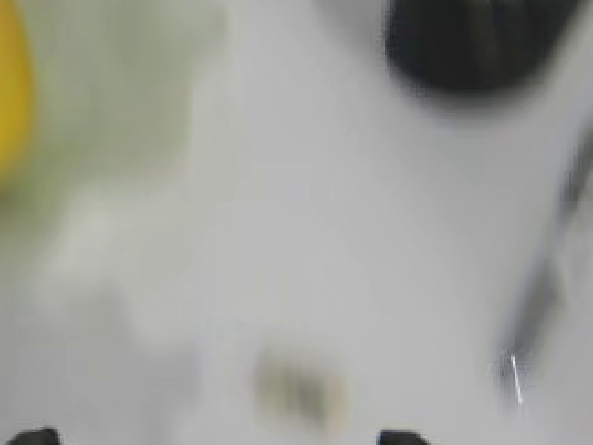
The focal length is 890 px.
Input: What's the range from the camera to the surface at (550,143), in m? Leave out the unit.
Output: 0.410
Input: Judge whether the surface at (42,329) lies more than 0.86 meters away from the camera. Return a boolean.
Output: False
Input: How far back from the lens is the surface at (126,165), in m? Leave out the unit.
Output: 0.406
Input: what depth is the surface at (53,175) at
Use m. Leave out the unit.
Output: 0.402
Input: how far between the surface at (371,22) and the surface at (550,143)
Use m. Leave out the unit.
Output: 0.097
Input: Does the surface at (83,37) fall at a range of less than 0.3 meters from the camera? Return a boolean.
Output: False
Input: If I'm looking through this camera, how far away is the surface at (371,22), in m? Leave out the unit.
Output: 0.428
